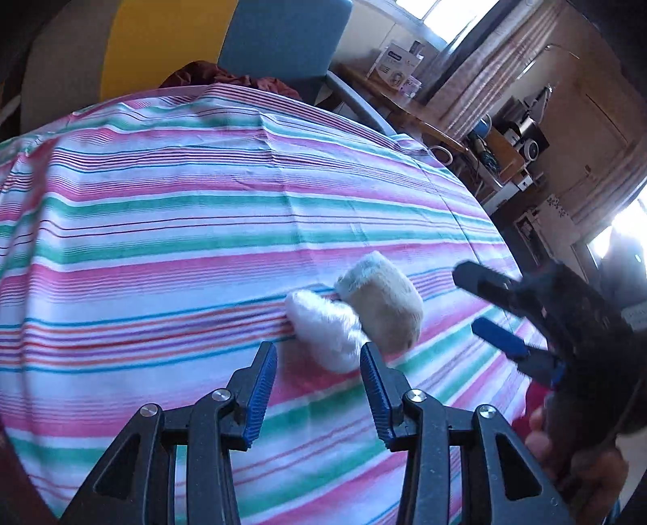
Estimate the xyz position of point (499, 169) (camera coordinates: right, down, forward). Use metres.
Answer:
(1.387, -0.859, 1.381)

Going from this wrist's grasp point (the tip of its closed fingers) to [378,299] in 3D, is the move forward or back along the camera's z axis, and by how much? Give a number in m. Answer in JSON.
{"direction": "forward", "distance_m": 0.038}

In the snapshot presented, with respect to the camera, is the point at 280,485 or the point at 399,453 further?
the point at 399,453

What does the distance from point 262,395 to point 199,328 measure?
77 millimetres

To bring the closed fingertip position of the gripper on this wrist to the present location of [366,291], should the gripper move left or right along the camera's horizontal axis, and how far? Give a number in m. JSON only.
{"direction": "right", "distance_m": 0.034}

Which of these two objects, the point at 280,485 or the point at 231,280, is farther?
the point at 231,280

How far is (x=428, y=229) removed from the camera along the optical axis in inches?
12.64

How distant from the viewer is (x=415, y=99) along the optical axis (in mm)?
1054

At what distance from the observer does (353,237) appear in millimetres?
243

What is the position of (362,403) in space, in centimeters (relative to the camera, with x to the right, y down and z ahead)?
(3.2, 8.7, 16.0)

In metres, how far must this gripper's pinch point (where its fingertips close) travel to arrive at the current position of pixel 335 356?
0.03

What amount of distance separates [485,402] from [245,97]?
1.660 feet

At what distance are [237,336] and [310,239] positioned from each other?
0.357 ft

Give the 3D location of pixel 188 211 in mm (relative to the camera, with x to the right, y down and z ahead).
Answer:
(-105, -57, 175)

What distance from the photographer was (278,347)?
0.16 m

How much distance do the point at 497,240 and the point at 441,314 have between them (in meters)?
0.40

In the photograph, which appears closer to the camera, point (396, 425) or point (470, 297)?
point (396, 425)

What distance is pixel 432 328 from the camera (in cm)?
22.8

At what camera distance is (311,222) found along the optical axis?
0.23m

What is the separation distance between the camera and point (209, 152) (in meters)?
0.21

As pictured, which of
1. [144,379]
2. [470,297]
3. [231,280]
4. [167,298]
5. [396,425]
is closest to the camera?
[396,425]

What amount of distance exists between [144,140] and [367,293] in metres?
0.27

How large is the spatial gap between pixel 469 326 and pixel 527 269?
2.33m

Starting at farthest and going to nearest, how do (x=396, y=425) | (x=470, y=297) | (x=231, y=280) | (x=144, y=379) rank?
(x=470, y=297)
(x=231, y=280)
(x=144, y=379)
(x=396, y=425)

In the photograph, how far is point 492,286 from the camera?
0.11 m

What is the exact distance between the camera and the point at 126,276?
0.13 m

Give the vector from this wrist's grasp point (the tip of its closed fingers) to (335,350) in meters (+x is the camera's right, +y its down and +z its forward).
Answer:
(0.011, 0.008, 0.018)
